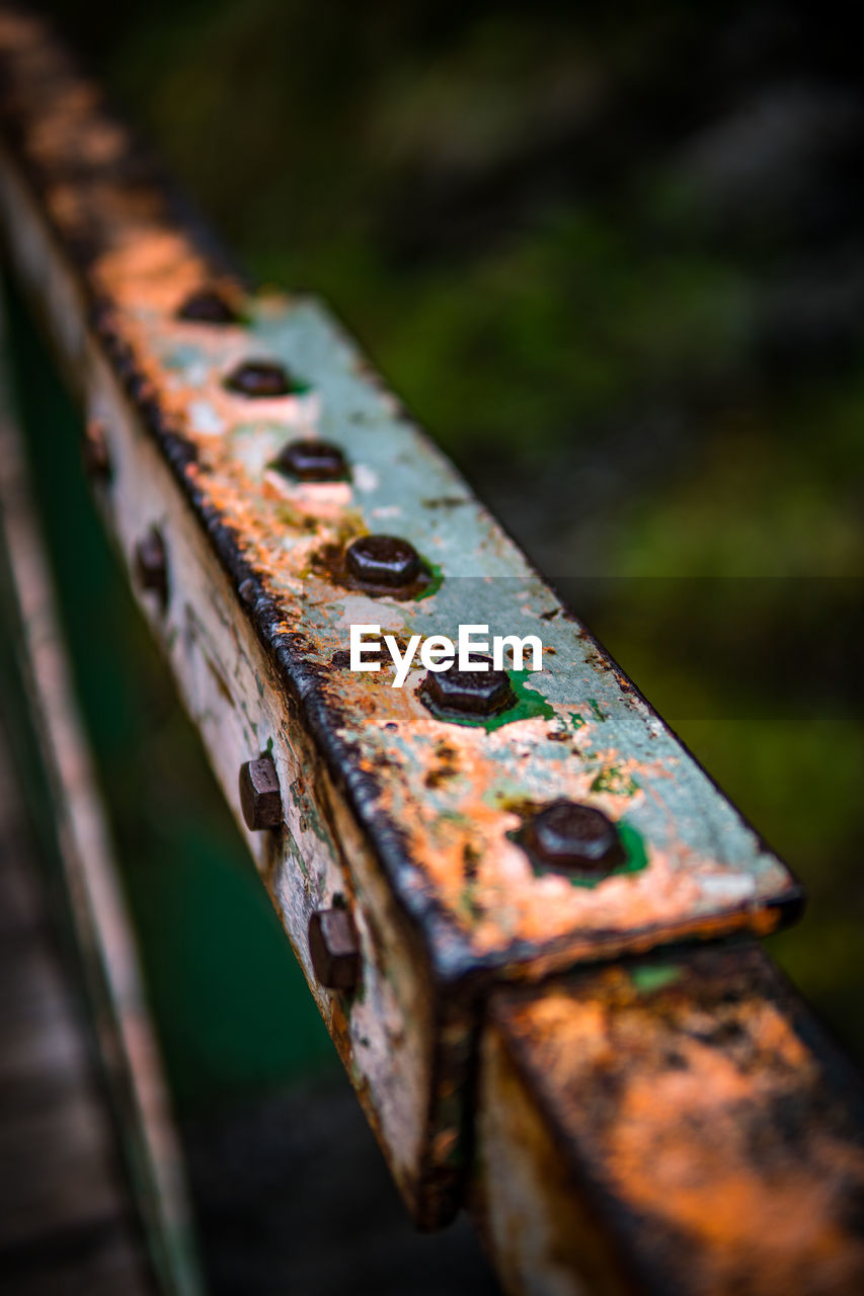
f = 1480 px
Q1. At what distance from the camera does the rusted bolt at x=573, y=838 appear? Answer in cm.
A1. 41.1 cm

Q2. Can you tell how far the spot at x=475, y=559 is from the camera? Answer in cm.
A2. 54.6 cm

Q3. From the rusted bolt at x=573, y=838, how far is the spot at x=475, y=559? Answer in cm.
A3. 16.2 cm

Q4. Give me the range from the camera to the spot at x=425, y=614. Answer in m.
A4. 0.514 m

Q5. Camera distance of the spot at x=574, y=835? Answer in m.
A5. 0.412 m

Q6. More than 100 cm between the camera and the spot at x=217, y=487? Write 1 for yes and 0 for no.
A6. 0

